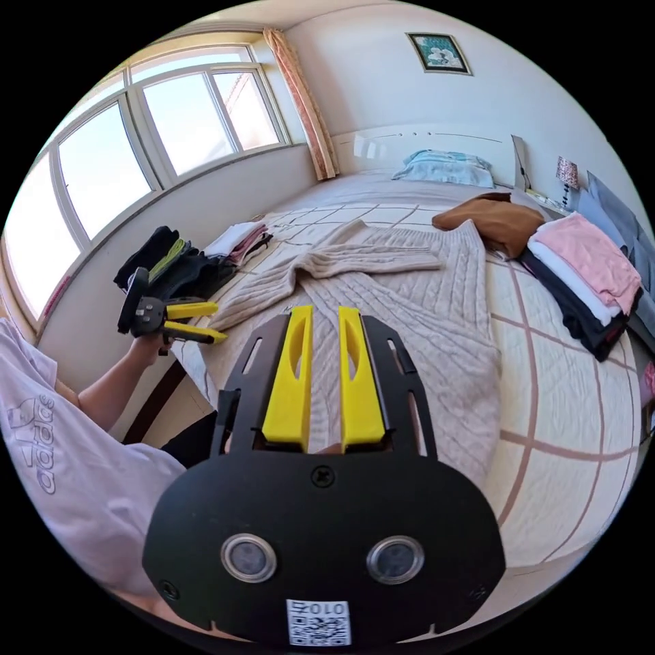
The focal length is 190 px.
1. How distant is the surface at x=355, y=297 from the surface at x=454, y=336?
19.1 centimeters
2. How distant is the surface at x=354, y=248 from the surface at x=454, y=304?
32.0 centimeters
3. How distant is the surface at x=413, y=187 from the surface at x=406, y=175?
44.3 centimeters
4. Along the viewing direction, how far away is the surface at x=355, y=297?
36.0 centimeters
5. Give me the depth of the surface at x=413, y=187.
99.1 centimeters
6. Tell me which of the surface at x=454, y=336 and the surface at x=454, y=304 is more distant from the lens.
the surface at x=454, y=304
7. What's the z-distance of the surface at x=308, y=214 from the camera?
96.3 centimeters
